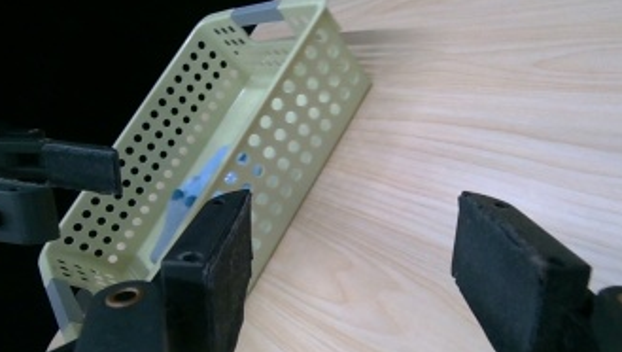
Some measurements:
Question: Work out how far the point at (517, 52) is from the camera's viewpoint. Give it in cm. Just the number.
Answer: 27.0

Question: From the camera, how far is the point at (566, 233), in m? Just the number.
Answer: 0.197

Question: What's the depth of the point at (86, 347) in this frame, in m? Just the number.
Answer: 0.055

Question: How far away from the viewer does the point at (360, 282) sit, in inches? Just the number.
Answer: 10.0

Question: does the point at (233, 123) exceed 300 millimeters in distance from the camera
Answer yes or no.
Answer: yes

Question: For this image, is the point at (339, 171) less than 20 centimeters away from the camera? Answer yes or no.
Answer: no

